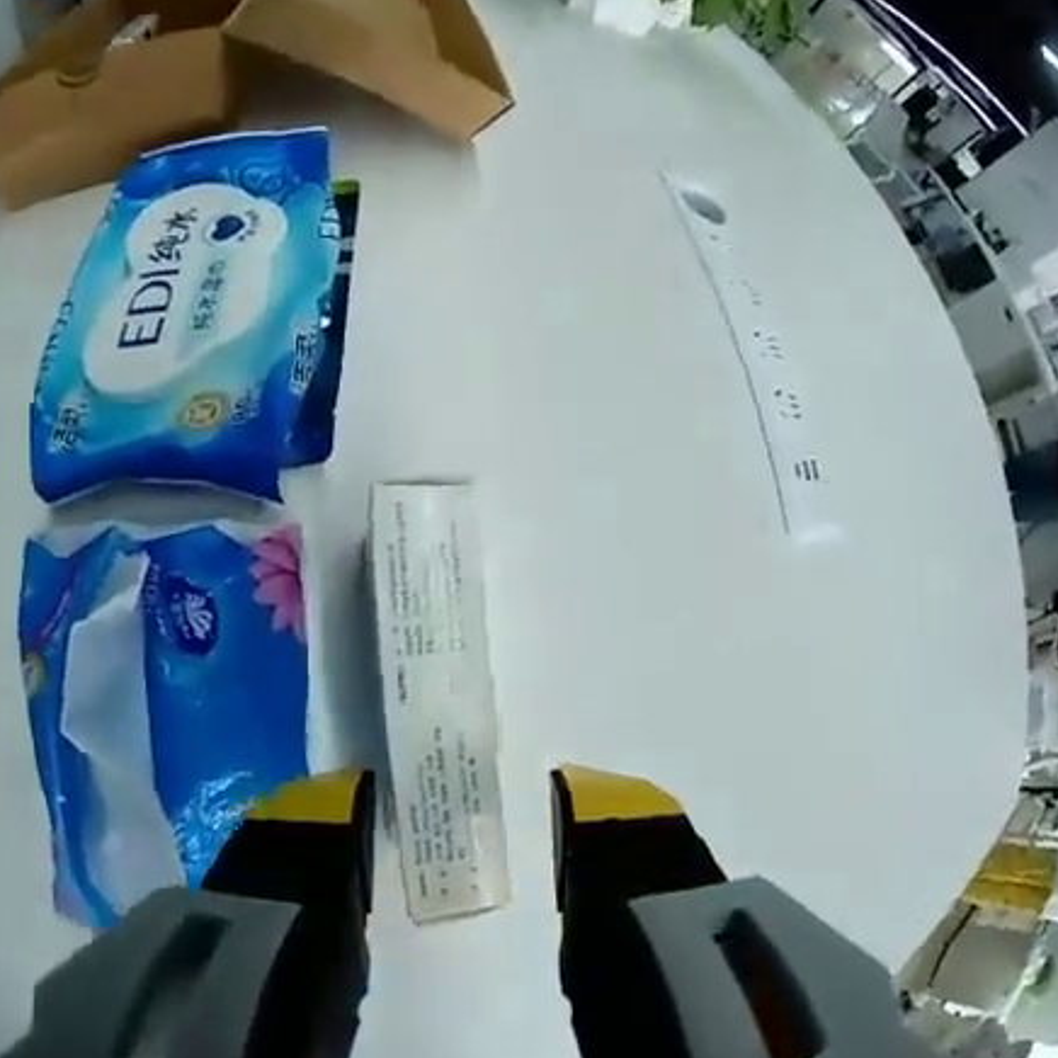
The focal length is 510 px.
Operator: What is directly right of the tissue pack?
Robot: A long white printed box
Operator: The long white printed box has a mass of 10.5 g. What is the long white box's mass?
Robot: 10.5 g
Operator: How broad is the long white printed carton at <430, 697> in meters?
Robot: 0.03
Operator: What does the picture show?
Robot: A two-jawed gripper is over a white table holding blue packs of wipes and tissues, a long white printed box and open brown cardboard.
